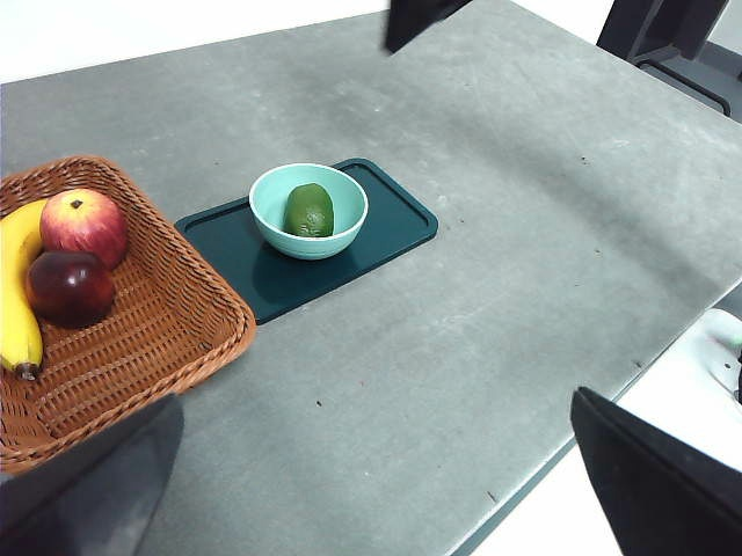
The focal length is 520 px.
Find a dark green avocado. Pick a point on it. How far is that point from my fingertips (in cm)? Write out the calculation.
Where the fingertips would meet: at (383, 404), depth ~ 12.3 cm
Dark green avocado: at (307, 210), depth ~ 54.1 cm
Forward = object depth - fingertip depth = 54.1 - 12.3 = 41.8 cm
Right of the fingertips ~ -7.5 cm
Down from the fingertips ~ -10.0 cm
Straight-line distance = sqrt(forward**2 + right**2 + down**2) = sqrt(41.8**2 + (-7.5)**2 + (-10.0)**2) = 43.6 cm
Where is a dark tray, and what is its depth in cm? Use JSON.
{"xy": [393, 219], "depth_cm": 61.8}
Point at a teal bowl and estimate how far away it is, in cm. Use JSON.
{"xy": [264, 191], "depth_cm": 54.6}
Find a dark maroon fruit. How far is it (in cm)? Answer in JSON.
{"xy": [70, 289], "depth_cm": 42.0}
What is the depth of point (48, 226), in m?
0.450
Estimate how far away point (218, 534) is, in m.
0.374
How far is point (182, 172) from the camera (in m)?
0.628
